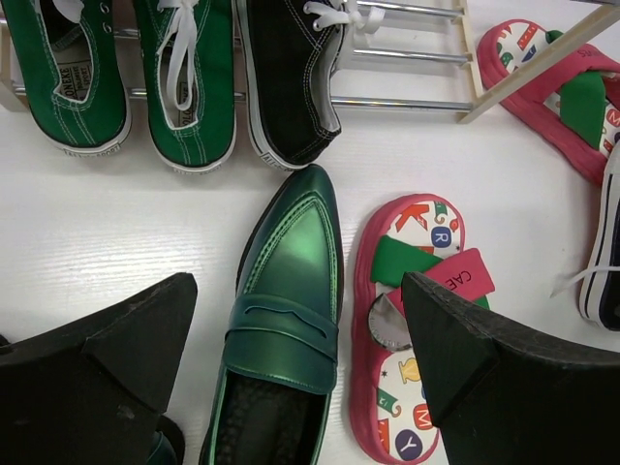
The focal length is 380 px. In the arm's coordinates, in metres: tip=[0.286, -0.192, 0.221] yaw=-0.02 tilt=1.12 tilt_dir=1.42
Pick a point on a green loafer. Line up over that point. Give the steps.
Green loafer: pixel (291, 291)
Spot straight below the gripper: (254, 298)
Gap right in the image ≈ 0.029 m
Gap up in the image ≈ 0.006 m
Image right, in the arm's axes = (cos(yaw), sin(yaw)) = (cos(-0.02), sin(-0.02)) = (1.000, -0.020)
Image up, in the arm's axes = (-sin(yaw), cos(yaw)) = (0.020, 1.000)
Move = gap right * image right + gap up * image up = 0.029 * (1.000, -0.020) + 0.006 * (0.020, 1.000) = (0.029, 0.005) m
Goal = tip + move = (0.286, -0.192) + (0.029, 0.005) = (0.315, -0.187) m
Length of the move = sqrt(0.029^2 + 0.005^2) = 0.029 m
Lined up before moving (within 0.02 m)? 0.029 >= 0.02, so no
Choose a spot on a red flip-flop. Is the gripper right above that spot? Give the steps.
Red flip-flop: pixel (364, 387)
Spot straight below the gripper: (254, 298)
Gap right in the image ≈ 0.105 m
Gap up in the image ≈ -0.077 m
Image right, in the arm's axes = (cos(yaw), sin(yaw)) = (cos(-0.02), sin(-0.02)) = (1.000, -0.020)
Image up, in the arm's axes = (-sin(yaw), cos(yaw)) = (0.020, 1.000)
Move = gap right * image right + gap up * image up = 0.105 * (1.000, -0.020) + (-0.077) * (0.020, 1.000) = (0.103, -0.079) m
Goal = tip + move = (0.286, -0.192) + (0.103, -0.079) = (0.389, -0.271) m
Length of the move = sqrt(0.103^2 + (-0.079)^2) = 0.130 m
Lined up (within 0.02 m)? 0.130 >= 0.02, so no
